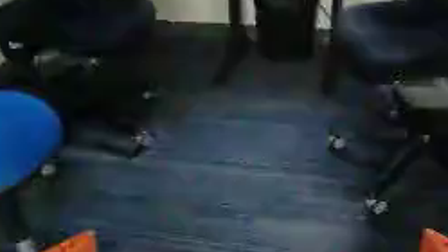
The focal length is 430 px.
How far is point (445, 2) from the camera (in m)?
1.41
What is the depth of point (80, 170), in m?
1.62
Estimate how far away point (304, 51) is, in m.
2.36
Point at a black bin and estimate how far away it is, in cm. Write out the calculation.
Position in the image: (286, 0)
Edges: (256, 17), (315, 17)
Size in the image = 315 - 256 = 59 px
Actual size ≈ 31.2 cm
Distance = focal length * actual size / size in the image = 430 * 31.2 / 59 = 227.4 cm
